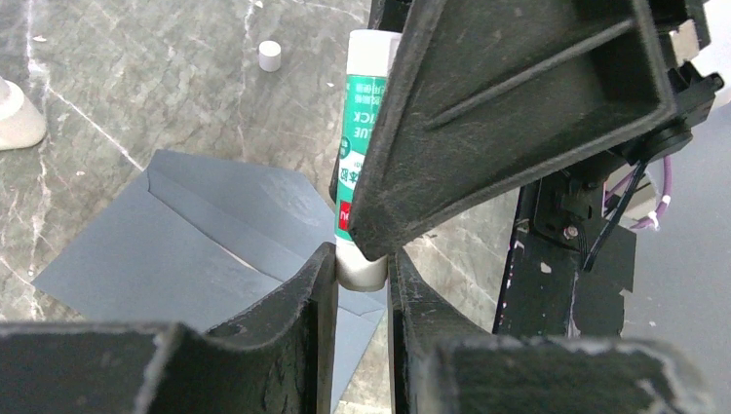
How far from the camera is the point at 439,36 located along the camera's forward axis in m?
0.09

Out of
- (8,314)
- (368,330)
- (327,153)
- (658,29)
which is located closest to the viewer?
(368,330)

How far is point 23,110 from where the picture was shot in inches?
11.67

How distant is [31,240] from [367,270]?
0.30 m

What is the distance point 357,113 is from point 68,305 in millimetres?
275

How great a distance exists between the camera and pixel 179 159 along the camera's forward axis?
1.145 ft

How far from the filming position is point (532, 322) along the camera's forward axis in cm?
35.2

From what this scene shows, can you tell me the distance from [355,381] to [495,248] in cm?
35.0

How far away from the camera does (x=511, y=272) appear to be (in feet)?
1.21

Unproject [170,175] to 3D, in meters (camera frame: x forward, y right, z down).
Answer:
(0.341, -0.156, -0.025)

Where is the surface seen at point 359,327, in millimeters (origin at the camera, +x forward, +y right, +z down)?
(78, -1, 22)

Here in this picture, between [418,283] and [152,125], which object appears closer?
[418,283]

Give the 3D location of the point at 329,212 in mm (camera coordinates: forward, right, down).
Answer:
(357, -29, 5)

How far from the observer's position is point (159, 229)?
32.2 centimetres

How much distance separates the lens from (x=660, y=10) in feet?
0.33

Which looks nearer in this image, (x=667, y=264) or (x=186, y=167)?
(x=186, y=167)

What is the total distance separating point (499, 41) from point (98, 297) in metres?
0.31

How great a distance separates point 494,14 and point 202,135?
1.043 feet

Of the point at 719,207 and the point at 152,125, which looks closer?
the point at 152,125

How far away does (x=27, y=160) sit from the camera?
324 millimetres

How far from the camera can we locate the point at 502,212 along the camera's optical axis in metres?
0.39

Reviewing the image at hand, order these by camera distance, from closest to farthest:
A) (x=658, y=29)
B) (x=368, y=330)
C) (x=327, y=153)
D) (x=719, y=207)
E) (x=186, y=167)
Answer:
(x=368, y=330), (x=658, y=29), (x=186, y=167), (x=327, y=153), (x=719, y=207)

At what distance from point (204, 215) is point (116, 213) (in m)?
0.06
